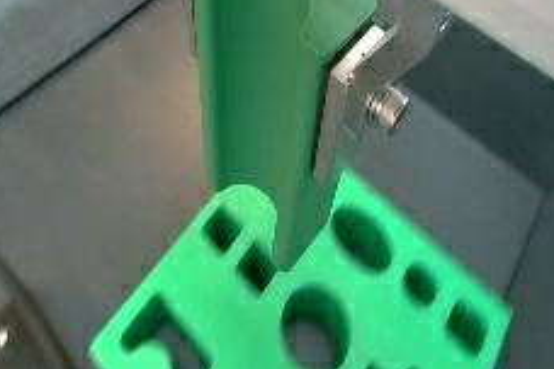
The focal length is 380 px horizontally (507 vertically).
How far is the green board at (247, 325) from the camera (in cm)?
28.8
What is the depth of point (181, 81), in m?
0.459
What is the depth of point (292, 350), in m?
0.320
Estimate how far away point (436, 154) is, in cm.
42.1
